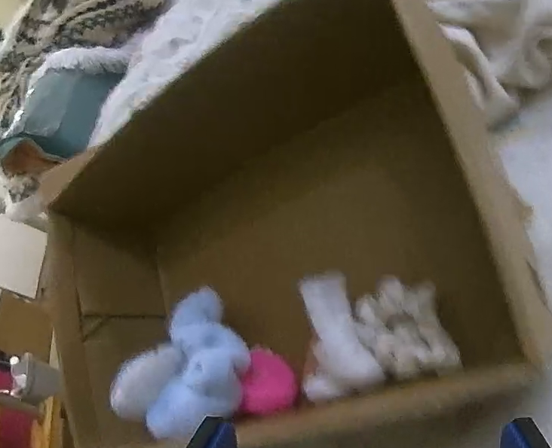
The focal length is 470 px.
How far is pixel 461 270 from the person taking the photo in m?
0.224

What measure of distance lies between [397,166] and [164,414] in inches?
7.64

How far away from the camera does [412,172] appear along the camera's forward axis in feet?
0.834

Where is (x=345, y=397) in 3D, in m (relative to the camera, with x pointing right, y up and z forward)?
(0.036, -0.093, 0.235)

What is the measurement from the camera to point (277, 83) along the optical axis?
0.257 metres

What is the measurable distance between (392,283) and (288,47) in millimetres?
134

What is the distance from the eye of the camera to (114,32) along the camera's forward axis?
755 mm

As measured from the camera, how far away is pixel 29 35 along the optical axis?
111.1cm

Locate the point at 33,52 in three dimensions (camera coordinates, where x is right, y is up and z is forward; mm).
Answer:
(-452, 326, 727)

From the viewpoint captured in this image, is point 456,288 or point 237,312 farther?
point 237,312

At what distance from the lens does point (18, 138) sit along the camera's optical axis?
583 millimetres

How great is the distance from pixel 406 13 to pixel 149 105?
0.149m

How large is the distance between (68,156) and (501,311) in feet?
2.024

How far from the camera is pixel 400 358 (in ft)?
0.685

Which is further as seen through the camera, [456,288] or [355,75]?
[355,75]

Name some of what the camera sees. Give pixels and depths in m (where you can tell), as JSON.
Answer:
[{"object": "open cardboard box", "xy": [451, 85]}, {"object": "white sock", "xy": [338, 333], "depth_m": 0.227}, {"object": "cream cloth", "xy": [526, 34], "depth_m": 0.221}, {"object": "light blue plush", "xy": [195, 364], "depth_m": 0.242}]

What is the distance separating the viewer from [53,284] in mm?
304

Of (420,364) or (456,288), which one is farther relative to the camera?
(456,288)
